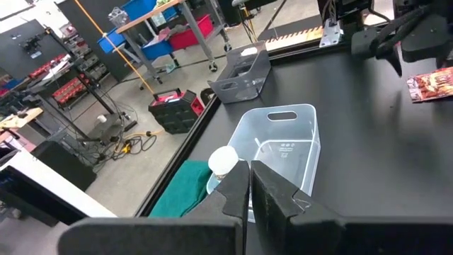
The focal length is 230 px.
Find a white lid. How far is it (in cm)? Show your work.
Pixel: (224, 159)
Edges: (212, 170), (234, 149)
Span in the image = sqrt((234 - 212)**2 + (170 - 149)**2) = 30 px
Real span ~ 4.5 cm
Distance from the camera = focal length * real span / span in the image = 230 * 4.5 / 30 = 34.5 cm
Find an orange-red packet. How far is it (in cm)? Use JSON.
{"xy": [429, 86], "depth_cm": 40.9}
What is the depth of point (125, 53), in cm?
392.1
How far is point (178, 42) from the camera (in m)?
3.345
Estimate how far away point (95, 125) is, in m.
3.343
